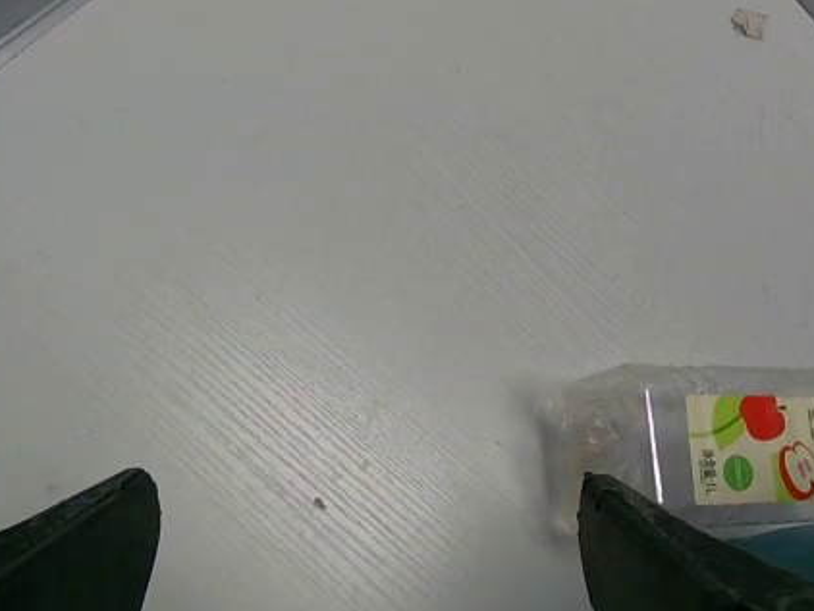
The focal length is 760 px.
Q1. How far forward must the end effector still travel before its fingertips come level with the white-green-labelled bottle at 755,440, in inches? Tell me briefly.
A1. 5.1 in along the approach axis.

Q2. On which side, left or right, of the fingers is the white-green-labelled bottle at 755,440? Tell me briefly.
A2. Confirmed: right.

